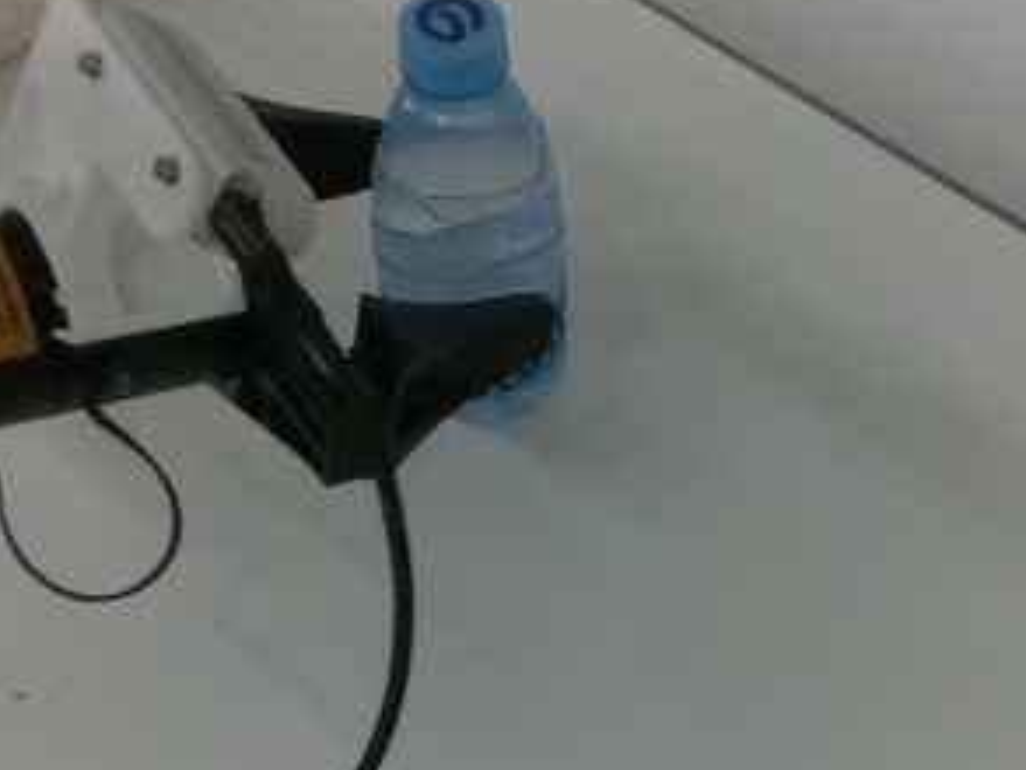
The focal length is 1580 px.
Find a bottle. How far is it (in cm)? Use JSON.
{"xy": [470, 229], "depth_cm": 48.6}
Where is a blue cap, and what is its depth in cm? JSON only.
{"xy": [453, 50], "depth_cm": 43.9}
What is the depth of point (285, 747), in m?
0.508
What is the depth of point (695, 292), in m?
0.614
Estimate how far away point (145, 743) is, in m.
0.507
